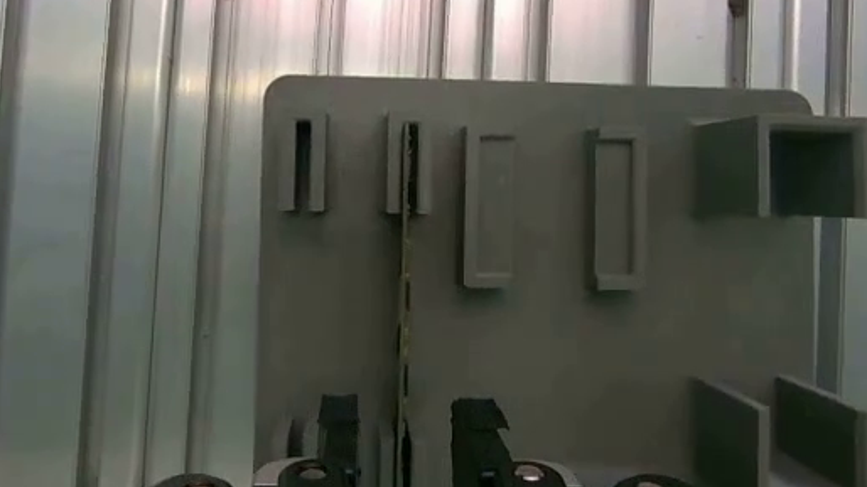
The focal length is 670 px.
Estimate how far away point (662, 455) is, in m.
0.242
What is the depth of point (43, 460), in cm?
24.6
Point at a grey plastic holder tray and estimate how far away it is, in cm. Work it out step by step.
Pixel: (614, 283)
Edge pixels: (261, 311), (812, 323)
Span in the image = √((812 − 261)² + (323 − 311)²) = 551 px
Physical span ≈ 20.4 cm
Distance from the camera = focal length × physical span / span in the image = 670 × 20.4 / 551 = 24.8 cm
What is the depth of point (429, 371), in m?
0.242
